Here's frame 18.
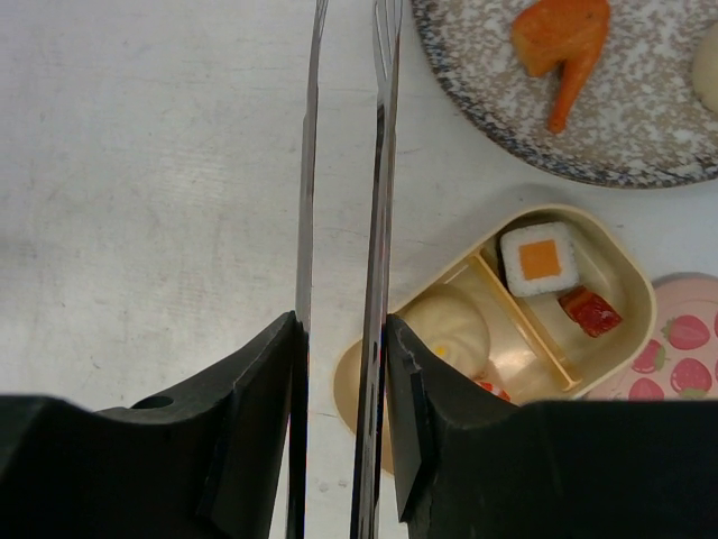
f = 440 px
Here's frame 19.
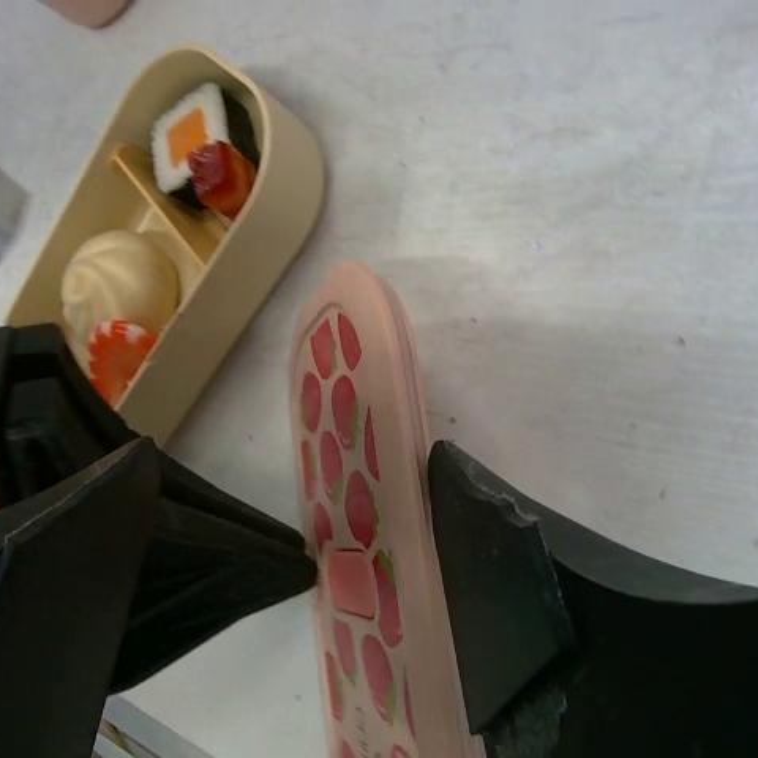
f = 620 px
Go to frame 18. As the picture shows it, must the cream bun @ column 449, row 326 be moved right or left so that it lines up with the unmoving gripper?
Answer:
left
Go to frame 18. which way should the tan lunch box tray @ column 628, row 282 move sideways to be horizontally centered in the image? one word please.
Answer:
left
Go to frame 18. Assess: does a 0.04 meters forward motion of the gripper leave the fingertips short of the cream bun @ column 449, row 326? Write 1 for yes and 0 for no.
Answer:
1
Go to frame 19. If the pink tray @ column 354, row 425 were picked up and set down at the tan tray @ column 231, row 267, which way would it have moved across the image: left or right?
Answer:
left
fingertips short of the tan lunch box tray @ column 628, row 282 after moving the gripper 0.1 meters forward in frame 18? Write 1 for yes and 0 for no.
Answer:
0
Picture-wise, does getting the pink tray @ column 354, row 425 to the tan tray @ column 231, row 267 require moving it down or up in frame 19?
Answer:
up
